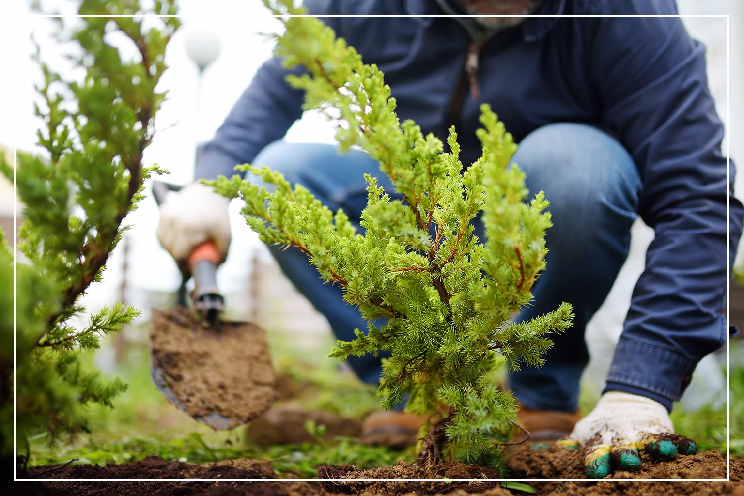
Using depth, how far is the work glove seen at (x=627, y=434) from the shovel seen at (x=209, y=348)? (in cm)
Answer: 52.3
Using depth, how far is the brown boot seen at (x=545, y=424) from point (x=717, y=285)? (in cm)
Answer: 29.7
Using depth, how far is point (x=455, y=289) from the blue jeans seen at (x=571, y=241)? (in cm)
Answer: 29.0
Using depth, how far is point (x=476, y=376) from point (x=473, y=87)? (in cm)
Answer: 42.7
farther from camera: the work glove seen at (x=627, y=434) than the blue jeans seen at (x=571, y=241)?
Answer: Nope
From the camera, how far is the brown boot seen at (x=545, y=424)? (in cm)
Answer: 97.0
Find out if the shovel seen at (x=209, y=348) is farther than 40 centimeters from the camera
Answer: Yep
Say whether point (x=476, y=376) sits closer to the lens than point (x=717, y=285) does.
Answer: Yep
